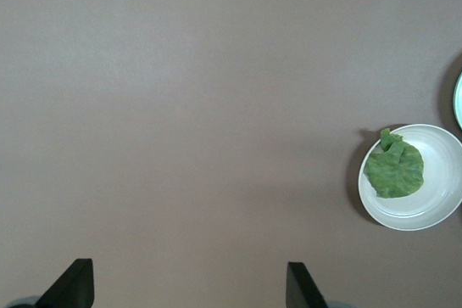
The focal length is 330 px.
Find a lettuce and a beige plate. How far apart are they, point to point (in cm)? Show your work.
Lettuce: pixel (395, 169), depth ≈ 59.4 cm
Beige plate: pixel (446, 184), depth ≈ 60.1 cm
Difference across the image ≈ 10.3 cm
Depth difference = 60.1 - 59.4 = 0.7 cm
Straight-line distance = sqrt(difference across the image^2 + depth difference^2) = sqrt(10.3^2 + 0.7^2) = 10.3 cm
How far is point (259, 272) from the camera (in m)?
0.657
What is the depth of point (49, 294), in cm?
11.7
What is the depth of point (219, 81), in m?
0.590
